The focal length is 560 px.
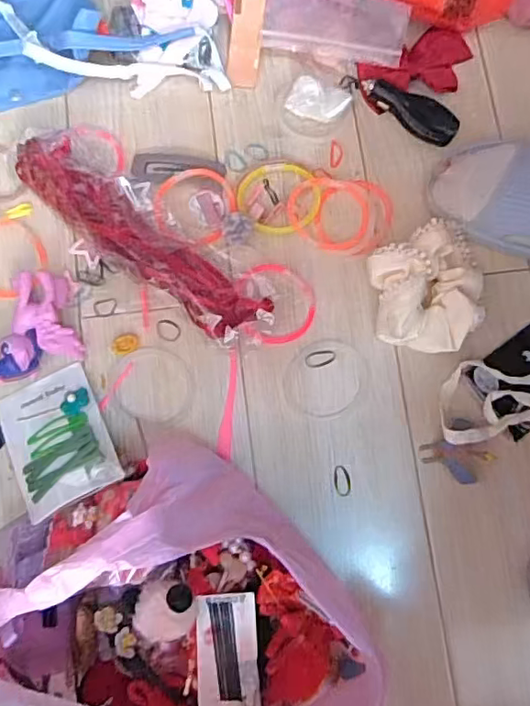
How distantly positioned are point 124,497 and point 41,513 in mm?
60

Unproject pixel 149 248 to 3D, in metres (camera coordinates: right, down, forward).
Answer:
(-0.090, -0.082, 0.443)

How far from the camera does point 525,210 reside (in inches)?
18.19

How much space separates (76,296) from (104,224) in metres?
0.070

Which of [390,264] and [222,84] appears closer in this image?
[390,264]

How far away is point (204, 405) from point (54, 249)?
18.6cm

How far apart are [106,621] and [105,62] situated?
17.63 inches

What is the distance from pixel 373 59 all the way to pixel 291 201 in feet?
0.485

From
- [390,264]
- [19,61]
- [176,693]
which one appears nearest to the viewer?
[176,693]

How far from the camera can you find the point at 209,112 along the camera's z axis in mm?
515

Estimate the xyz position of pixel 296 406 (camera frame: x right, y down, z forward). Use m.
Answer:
(0.026, 0.044, 0.466)

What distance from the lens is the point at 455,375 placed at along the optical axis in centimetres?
46.8

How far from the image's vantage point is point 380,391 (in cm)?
47.2

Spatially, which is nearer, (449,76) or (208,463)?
(208,463)

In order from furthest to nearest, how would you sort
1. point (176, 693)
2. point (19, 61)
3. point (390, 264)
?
point (19, 61)
point (390, 264)
point (176, 693)

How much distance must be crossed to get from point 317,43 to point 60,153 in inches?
9.67

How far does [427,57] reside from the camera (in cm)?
51.6

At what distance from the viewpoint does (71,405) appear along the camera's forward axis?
1.440ft

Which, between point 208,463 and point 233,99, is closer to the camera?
point 208,463

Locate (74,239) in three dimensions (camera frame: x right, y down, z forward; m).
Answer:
(-0.163, -0.097, 0.483)

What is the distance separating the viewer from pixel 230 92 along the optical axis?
1.698ft

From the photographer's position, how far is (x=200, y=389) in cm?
46.6

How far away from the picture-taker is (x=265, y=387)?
0.465 meters
